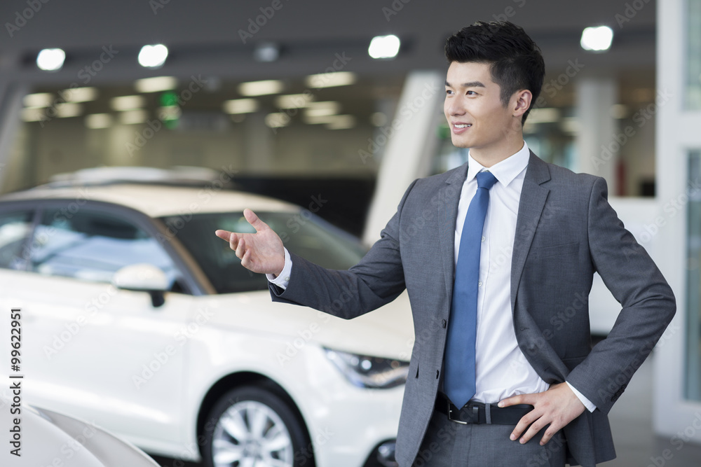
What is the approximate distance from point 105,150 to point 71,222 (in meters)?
21.9

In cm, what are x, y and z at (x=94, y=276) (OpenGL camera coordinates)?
(-133, -22, -372)

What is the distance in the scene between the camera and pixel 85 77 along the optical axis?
9.10 m

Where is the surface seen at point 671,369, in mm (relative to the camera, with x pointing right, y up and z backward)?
(1980, -839, -4402)

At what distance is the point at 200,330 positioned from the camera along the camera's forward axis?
3.29m

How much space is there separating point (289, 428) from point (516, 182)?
1.76 metres

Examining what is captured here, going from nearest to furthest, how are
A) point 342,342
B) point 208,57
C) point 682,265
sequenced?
point 342,342 → point 682,265 → point 208,57

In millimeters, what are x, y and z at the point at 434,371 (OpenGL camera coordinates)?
(199, -325, -1678)

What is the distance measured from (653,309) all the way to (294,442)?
74.4 inches

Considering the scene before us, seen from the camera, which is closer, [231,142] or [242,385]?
[242,385]

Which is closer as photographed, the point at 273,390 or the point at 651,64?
the point at 273,390

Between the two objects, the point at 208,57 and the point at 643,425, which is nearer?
the point at 643,425

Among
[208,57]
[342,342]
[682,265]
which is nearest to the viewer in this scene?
[342,342]

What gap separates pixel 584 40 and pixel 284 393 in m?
4.92

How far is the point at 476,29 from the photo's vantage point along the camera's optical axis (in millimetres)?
1653

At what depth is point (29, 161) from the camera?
880 inches

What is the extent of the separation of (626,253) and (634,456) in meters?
2.81

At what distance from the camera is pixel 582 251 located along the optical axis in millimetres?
1599

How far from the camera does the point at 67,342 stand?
11.7 feet

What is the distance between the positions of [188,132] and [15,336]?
21650mm

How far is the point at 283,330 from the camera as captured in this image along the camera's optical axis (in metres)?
3.13

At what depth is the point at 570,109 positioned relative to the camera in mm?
21547

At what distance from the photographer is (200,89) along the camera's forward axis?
58.2 feet
